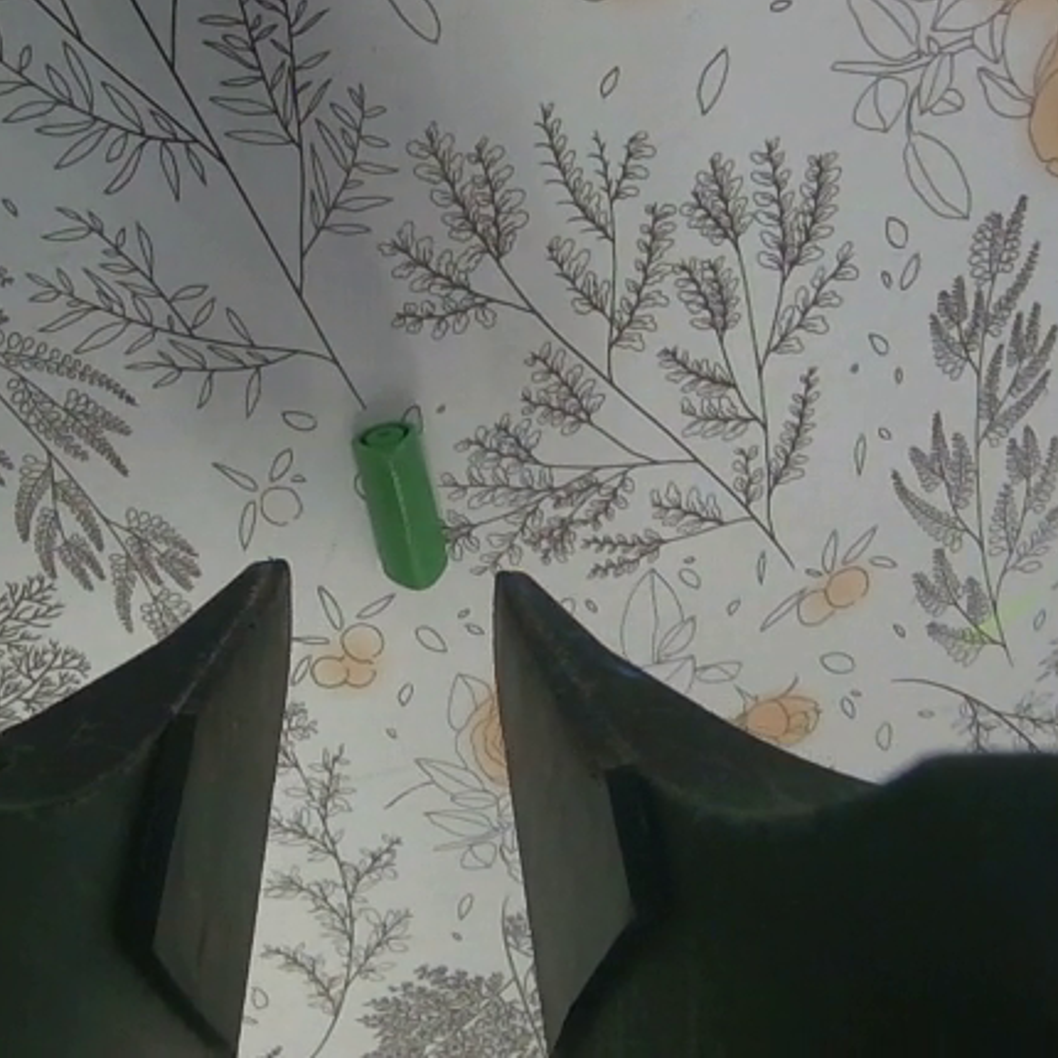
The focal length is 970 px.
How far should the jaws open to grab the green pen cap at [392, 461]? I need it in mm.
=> 12 mm.
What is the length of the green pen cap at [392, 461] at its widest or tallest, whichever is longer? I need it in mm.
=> 33 mm.
